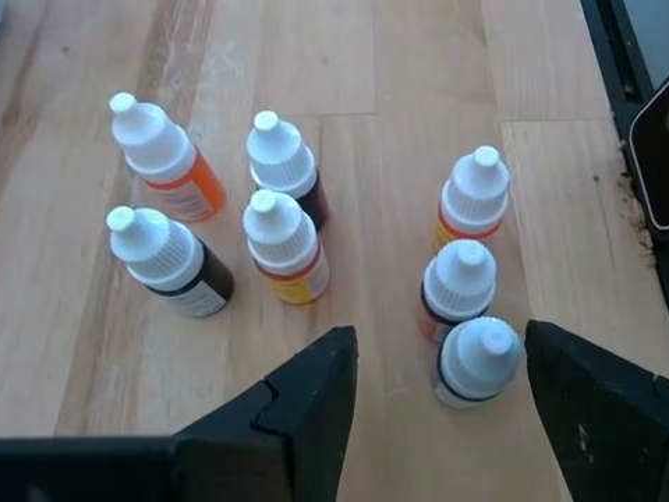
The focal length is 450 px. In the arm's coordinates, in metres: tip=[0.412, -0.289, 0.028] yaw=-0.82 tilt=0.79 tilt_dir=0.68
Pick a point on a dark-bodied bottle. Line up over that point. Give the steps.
Dark-bodied bottle: at (474, 366)
Spot straight below the gripper: (437, 336)
Gap right in the image ≈ 0.007 m
Gap up in the image ≈ -0.009 m
Image right, in the arm's axes = (cos(yaw), sin(yaw)) = (cos(-0.82), sin(-0.82)) = (0.682, -0.731)
Image up, in the arm's axes = (-sin(yaw), cos(yaw)) = (0.731, 0.682)
Move = gap right × image right + gap up × image up = 0.007 × (0.682, -0.731) + (-0.009) × (0.731, 0.682) = (-0.002, -0.011) m
Target = tip + move = (0.412, -0.289) + (-0.002, -0.011) = (0.410, -0.300) m
Length of the move = √((-0.002)² + (-0.011)²) = 0.011 m
Lined up before the move (within 0.02 m)? 0.011 < 0.02, so yes
